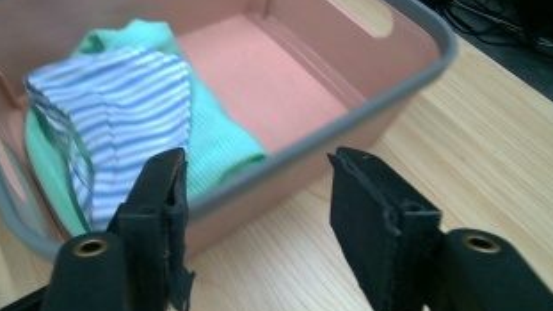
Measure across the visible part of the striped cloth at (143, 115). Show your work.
Actual size ≈ 9.1 cm
Edges: (62, 152), (189, 95)
Apparent size = sqrt((189 - 62)^2 + (152 - 95)^2) = 139 px
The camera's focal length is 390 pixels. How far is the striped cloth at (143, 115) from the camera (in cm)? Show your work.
Depth = focal length * actual size / apparent size = 390 * 9.1 / 139 = 25.5 cm
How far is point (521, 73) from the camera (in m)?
1.396
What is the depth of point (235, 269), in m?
0.233
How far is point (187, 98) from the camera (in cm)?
26.4
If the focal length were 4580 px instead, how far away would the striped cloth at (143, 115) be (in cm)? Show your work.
Depth = focal length * actual size / apparent size = 4580 * 9.1 / 139 = 299.8 cm
